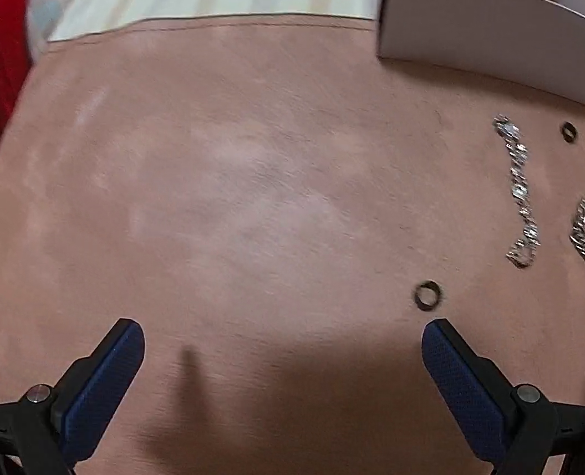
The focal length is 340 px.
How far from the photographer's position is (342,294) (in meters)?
0.15

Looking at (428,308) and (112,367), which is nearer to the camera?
(112,367)

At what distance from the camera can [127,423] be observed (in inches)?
5.47

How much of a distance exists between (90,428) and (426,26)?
214 millimetres

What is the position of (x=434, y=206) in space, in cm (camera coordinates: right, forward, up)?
(6.8, 15.3, 1.4)

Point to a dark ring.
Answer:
[427, 294]

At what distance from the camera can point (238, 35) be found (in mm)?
184

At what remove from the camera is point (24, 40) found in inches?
8.56

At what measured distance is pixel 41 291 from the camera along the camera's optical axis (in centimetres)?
15.6

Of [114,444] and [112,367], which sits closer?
[112,367]

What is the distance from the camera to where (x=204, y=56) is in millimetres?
182

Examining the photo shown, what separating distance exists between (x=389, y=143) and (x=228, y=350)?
12.6 centimetres

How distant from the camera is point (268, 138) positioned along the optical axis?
16.7 centimetres

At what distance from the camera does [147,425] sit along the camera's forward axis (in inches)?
5.45

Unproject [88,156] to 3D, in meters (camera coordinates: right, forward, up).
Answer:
(-0.121, 0.173, 0.048)

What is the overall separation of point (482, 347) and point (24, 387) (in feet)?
0.83

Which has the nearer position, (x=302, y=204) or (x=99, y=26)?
(x=302, y=204)

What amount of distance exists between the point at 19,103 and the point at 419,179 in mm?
291
